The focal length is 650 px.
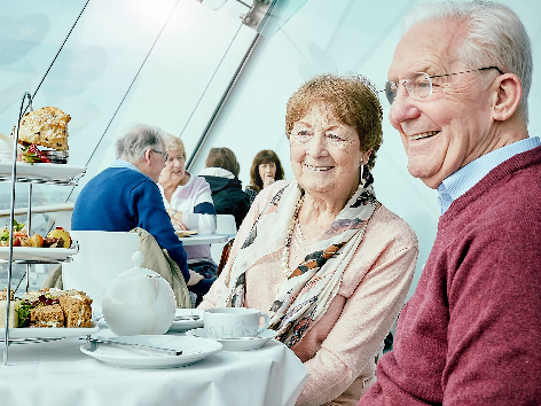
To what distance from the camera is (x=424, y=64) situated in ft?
3.89

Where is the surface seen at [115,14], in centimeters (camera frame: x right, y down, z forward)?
(-196, -238, 813)

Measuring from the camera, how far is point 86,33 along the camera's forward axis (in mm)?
7731

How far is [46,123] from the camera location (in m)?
1.38

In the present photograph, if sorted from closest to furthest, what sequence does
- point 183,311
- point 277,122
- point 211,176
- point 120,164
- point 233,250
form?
point 183,311 < point 233,250 < point 120,164 < point 211,176 < point 277,122

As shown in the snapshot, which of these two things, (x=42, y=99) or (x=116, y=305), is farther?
(x=42, y=99)

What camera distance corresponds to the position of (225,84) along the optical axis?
1044 centimetres

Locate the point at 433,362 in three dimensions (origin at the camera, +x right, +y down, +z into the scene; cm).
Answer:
(26, 25, 103)

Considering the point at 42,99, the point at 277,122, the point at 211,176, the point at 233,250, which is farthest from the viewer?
the point at 277,122

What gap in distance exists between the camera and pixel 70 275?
256 cm

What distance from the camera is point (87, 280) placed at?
257cm

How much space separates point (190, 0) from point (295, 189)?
7.66m

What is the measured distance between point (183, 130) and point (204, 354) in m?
9.70

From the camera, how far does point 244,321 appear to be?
142cm

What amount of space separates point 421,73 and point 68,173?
739mm

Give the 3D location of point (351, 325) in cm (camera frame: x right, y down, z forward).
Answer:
(22, 33, 177)

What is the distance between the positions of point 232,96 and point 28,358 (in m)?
9.46

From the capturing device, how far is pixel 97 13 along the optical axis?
25.4ft

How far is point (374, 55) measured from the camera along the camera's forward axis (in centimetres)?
684

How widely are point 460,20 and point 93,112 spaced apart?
797cm

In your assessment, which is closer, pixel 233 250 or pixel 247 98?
pixel 233 250

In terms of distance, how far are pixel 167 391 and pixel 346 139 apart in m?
1.05
